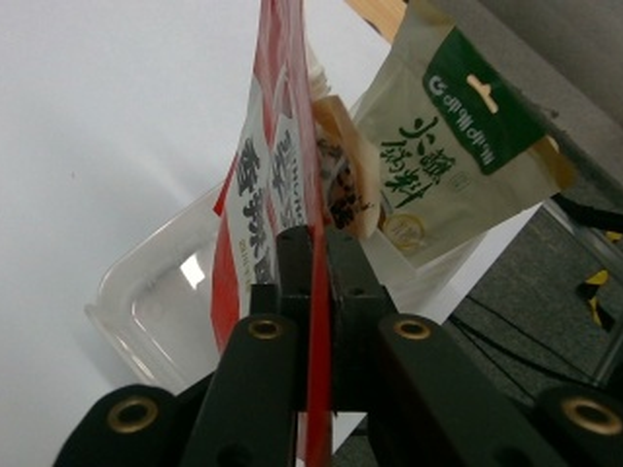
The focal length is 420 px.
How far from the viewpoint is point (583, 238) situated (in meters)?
1.24

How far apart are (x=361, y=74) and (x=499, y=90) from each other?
0.22 metres

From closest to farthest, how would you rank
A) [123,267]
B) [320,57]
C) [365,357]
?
[365,357] → [123,267] → [320,57]

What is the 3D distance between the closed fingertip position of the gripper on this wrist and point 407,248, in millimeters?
206

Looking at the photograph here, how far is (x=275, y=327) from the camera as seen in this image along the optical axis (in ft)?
0.24

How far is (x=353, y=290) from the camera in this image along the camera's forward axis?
8.1 centimetres

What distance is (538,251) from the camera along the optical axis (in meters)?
1.21

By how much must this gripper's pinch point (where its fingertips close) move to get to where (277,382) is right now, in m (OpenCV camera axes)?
(-0.004, 0.015, -0.053)

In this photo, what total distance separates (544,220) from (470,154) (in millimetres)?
1142

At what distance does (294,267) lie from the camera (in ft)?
0.30

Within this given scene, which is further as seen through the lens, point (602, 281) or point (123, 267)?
point (602, 281)

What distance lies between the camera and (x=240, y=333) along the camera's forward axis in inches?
2.75

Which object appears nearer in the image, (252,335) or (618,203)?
(252,335)

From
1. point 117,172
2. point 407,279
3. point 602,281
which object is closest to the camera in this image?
point 407,279

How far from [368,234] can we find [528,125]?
0.10 meters

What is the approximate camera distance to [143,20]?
37.3 centimetres

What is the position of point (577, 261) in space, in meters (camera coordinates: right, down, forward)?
(0.734, 0.079, 1.235)

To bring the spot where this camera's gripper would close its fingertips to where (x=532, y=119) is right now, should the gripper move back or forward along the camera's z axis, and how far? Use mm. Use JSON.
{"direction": "forward", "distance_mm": 102}

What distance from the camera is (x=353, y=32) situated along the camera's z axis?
0.44m

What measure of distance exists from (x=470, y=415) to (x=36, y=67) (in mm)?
401

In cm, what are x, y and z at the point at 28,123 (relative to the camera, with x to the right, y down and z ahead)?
(-22.0, -8.6, 30.9)

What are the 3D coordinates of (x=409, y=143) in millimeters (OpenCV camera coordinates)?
(64, -60, 287)

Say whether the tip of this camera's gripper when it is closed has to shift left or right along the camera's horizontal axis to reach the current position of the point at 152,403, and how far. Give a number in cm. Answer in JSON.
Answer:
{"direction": "left", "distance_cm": 2.1}

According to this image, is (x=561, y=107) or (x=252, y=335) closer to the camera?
(x=252, y=335)

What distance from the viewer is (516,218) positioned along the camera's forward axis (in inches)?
16.10

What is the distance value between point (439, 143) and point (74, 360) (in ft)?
0.89

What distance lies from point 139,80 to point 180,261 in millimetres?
166
